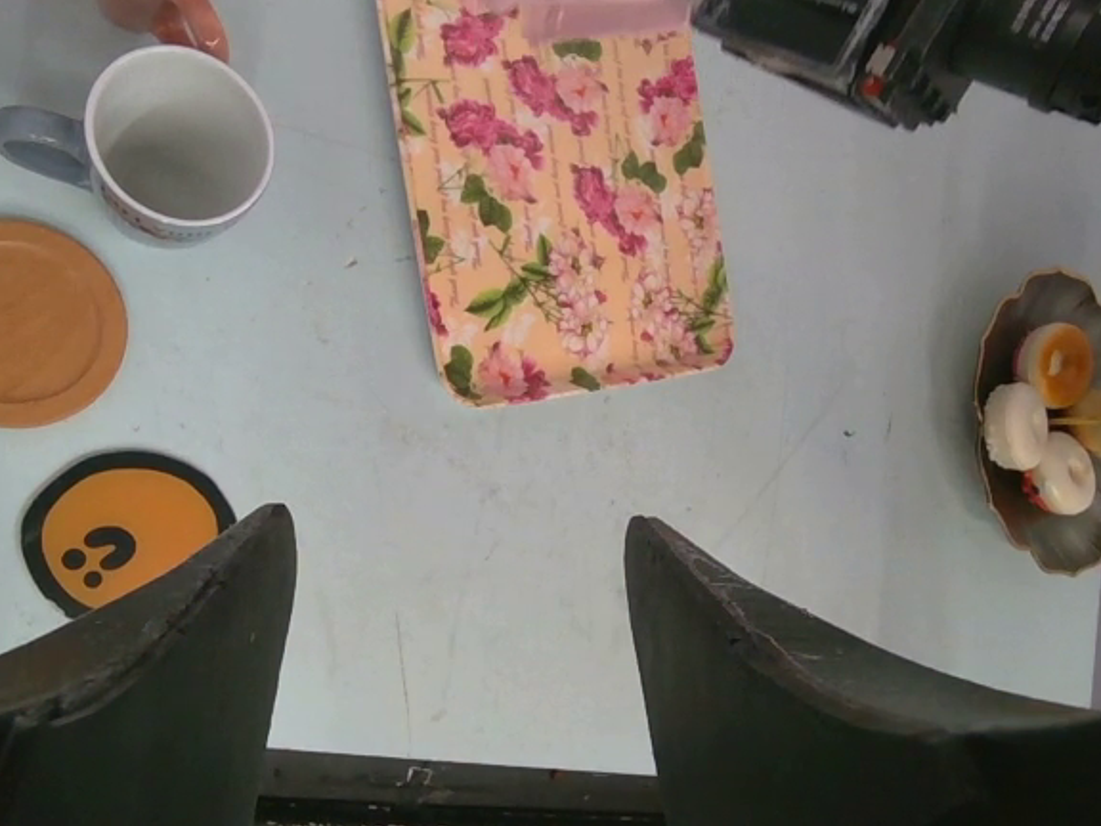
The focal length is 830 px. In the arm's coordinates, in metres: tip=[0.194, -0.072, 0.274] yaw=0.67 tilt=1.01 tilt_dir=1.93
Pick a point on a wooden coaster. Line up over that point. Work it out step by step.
Wooden coaster: at (8, 306)
Where the gripper would land: (210, 501)
Offset right in the picture ≈ -0.087 m
Offset up in the picture ≈ 0.084 m
Picture right, in the arm's axes = (cos(yaw), sin(yaw)) = (cos(0.67), sin(0.67)) = (0.784, 0.621)
Picture up, in the arm's axes = (-sin(yaw), cos(yaw)) = (-0.621, 0.784)
Move = offset right * picture right + offset up * picture up = -0.087 * (0.784, 0.621) + 0.084 * (-0.621, 0.784) = (-0.120, 0.012) m
Goal = tip + move = (0.194, -0.072) + (-0.120, 0.012) = (0.074, -0.060) m
Length of the move = sqrt((-0.120)^2 + 0.012^2) = 0.121 m
Already lined up (within 0.02 m)? 0.121 >= 0.02, so no
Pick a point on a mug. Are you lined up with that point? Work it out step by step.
Mug: at (167, 150)
Where the gripper would land: (210, 501)
Offset right in the picture ≈ -0.025 m
Offset up in the picture ≈ 0.157 m
Picture right, in the arm's axes = (cos(yaw), sin(yaw)) = (cos(0.67), sin(0.67)) = (0.784, 0.621)
Picture up, in the arm's axes = (-sin(yaw), cos(yaw)) = (-0.621, 0.784)
Move = offset right * picture right + offset up * picture up = -0.025 * (0.784, 0.621) + 0.157 * (-0.621, 0.784) = (-0.117, 0.108) m
Goal = tip + move = (0.194, -0.072) + (-0.117, 0.108) = (0.077, 0.036) m
Length of the move = sqrt((-0.117)^2 + 0.108^2) = 0.159 m
Lined up (within 0.02 m)? 0.159 >= 0.02, so no
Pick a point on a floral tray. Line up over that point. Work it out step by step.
Floral tray: at (561, 195)
Where the gripper would land: (210, 501)
Offset right in the picture ≈ 0.197 m
Offset up in the picture ≈ 0.178 m
Picture right, in the arm's axes = (cos(yaw), sin(yaw)) = (cos(0.67), sin(0.67)) = (0.784, 0.621)
Picture up, in the arm's axes = (-sin(yaw), cos(yaw)) = (-0.621, 0.784)
Move = offset right * picture right + offset up * picture up = 0.197 * (0.784, 0.621) + 0.178 * (-0.621, 0.784) = (0.044, 0.262) m
Goal = tip + move = (0.194, -0.072) + (0.044, 0.262) = (0.238, 0.190) m
Length of the move = sqrt(0.044^2 + 0.262^2) = 0.266 m
Already lined up (within 0.02 m)? 0.266 >= 0.02, so no
